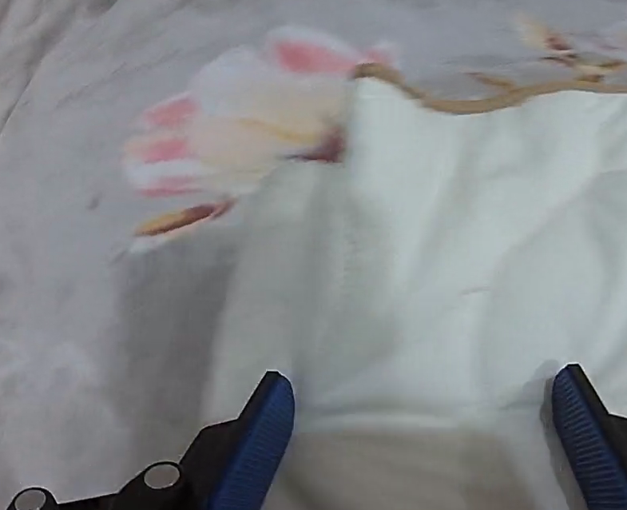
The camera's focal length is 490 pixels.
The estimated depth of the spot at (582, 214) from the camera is 0.129 meters.
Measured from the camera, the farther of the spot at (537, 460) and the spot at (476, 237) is the spot at (476, 237).
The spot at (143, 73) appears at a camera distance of 0.326 meters.
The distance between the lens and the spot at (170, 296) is 0.204 meters.
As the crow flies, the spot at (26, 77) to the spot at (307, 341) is 0.377 meters.
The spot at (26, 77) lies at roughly 0.352 meters from the camera.
